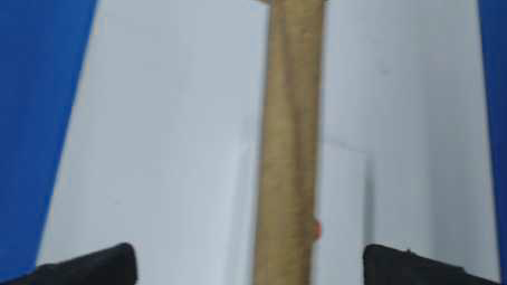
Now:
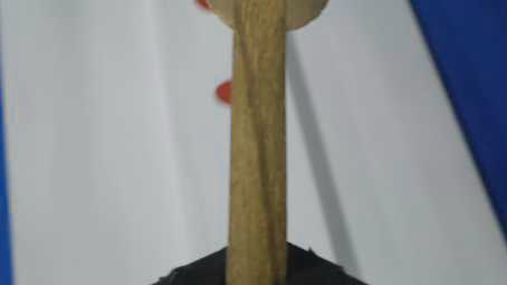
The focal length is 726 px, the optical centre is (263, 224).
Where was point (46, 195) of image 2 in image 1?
out of view
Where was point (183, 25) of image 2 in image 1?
[247, 225]
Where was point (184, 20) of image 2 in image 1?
[250, 220]
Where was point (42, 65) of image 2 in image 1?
[74, 217]
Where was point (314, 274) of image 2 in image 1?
on the gripper
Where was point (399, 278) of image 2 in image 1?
out of view
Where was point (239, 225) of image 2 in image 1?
moved
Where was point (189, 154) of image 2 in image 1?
out of view
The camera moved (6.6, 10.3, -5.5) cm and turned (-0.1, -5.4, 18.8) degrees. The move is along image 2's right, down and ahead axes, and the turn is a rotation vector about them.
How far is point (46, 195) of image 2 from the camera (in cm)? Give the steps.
Match in image 1: out of view, so can't triangulate
Estimated depth ≈ 34.9 cm
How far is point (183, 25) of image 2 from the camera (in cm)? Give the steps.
Match in image 1: (247, 225)
Lens distortion: small
Without the rotation = (247, 225) rotated by (0.1, 5.4, -18.8) degrees = (315, 218)
Shift in y = 218 − 25 = 193 px
Pixels from centre = 218 − 224 = -6 px
Depth = (focal length × move down − pixels from centre × move ahead) ÷ shift = (726 × 10.3 − (-6) × (-5.5)) ÷ 193 = (7477.8 − 33) ÷ 193 = 7444.8 ÷ 193 = 38.6 cm
